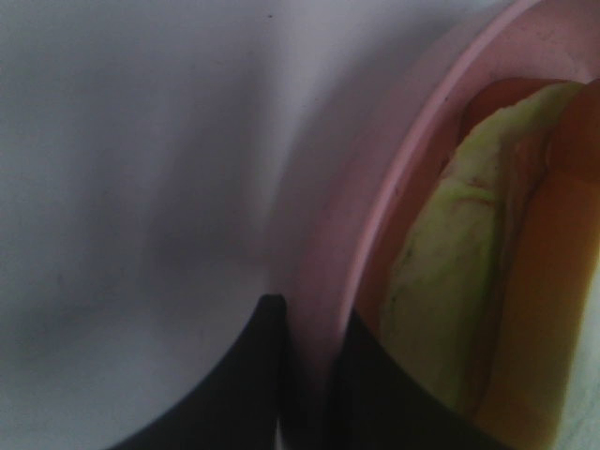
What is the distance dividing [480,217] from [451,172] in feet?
0.046

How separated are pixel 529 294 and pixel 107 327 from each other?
0.109 m

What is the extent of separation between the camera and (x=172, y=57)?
0.129 metres

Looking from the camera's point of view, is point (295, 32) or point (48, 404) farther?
point (295, 32)

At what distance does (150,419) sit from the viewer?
0.455 feet

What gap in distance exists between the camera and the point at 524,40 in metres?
0.130

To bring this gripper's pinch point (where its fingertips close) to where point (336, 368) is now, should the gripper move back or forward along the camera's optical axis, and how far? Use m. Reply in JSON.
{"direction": "back", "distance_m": 0.034}

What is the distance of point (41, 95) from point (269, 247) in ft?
0.254

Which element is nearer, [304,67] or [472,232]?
[472,232]

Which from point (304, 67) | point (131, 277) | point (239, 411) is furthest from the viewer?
point (304, 67)

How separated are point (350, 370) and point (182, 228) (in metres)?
0.073

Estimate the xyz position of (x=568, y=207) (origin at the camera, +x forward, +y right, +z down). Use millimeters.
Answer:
(110, 63, 0)

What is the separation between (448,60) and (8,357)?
0.399 feet

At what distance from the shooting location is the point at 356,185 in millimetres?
91

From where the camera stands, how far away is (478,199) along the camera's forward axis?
122 mm

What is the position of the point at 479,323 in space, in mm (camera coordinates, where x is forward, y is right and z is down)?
(124, 47, 31)

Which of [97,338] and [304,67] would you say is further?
[304,67]

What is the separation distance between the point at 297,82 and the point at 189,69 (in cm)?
3.6

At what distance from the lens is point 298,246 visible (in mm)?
161

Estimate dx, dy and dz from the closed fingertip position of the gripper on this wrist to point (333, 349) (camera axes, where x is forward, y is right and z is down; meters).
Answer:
(-0.031, 0.006, -0.004)

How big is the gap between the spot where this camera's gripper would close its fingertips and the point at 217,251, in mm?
39

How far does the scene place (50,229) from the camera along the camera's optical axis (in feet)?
0.384

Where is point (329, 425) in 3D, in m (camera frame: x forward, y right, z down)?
(0.090, 0.006, 0.042)

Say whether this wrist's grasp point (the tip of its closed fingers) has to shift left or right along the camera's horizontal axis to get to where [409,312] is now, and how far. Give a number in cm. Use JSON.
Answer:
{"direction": "right", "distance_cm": 2.9}

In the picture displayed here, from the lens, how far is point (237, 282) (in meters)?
0.149

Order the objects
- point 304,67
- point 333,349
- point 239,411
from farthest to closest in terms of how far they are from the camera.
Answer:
point 304,67 → point 333,349 → point 239,411

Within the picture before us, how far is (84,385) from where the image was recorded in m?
0.127
